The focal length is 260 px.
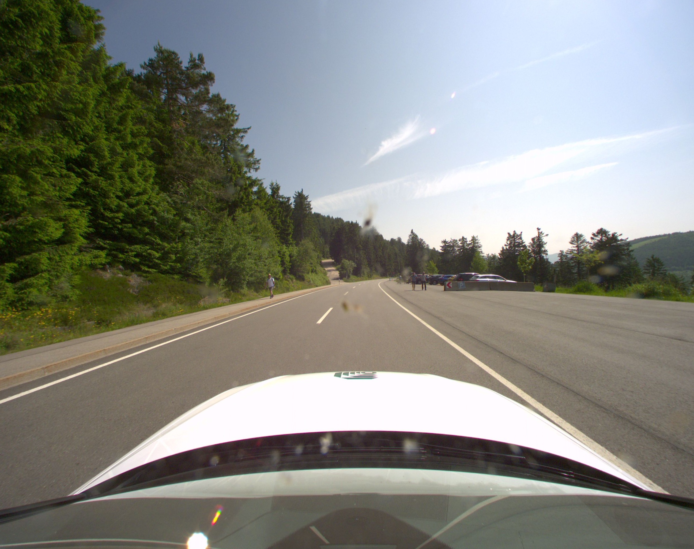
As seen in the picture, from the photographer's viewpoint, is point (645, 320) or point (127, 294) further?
point (127, 294)

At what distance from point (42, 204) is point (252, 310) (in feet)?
24.8

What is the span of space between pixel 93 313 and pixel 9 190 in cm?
414

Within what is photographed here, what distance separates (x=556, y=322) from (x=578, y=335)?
72.9 inches

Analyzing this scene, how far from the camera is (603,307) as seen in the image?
419 inches

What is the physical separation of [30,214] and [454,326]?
13051mm

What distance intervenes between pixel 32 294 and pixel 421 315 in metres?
12.1

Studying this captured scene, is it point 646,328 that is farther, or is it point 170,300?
point 170,300

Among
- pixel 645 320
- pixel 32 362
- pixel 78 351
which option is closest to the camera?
pixel 32 362

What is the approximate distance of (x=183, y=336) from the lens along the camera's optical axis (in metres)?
6.94

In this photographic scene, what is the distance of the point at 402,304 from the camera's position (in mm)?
13328

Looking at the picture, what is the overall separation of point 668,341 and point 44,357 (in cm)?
1255

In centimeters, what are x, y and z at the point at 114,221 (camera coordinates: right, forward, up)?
(-1252, 1370, 270)

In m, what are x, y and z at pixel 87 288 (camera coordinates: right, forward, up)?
(-10.25, 10.09, -0.60)

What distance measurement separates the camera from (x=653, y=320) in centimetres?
772

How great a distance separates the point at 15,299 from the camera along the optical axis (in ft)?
24.2

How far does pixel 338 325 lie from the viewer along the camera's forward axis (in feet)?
26.0

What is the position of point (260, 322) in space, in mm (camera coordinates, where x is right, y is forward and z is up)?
(-3104, 8848, -1677)

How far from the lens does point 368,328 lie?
24.3 ft

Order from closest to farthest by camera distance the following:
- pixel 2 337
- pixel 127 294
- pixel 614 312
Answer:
pixel 2 337 → pixel 614 312 → pixel 127 294

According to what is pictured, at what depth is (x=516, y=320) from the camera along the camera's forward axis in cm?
820

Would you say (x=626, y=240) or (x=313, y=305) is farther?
(x=626, y=240)

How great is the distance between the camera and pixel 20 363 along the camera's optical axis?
4676 millimetres
